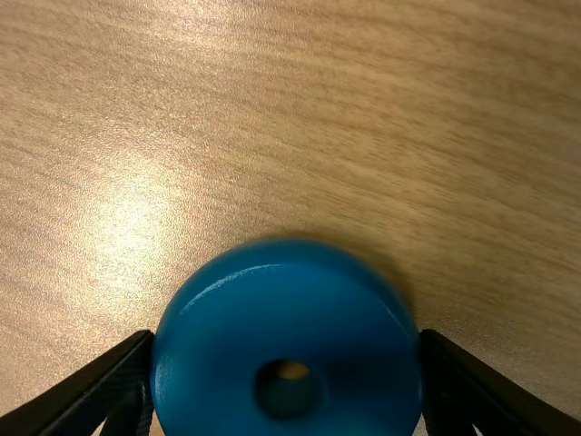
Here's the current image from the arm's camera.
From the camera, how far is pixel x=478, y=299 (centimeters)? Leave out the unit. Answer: 9.6
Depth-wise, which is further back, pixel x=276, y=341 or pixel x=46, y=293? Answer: pixel x=46, y=293
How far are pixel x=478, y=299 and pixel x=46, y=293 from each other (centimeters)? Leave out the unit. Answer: 12.2
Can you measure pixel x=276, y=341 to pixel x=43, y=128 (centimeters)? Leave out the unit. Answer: 8.3
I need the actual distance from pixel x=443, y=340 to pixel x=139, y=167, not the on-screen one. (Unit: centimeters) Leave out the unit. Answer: 8.7
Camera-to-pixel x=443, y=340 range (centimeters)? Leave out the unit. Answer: 8.1
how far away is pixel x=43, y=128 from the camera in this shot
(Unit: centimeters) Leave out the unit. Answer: 9.4
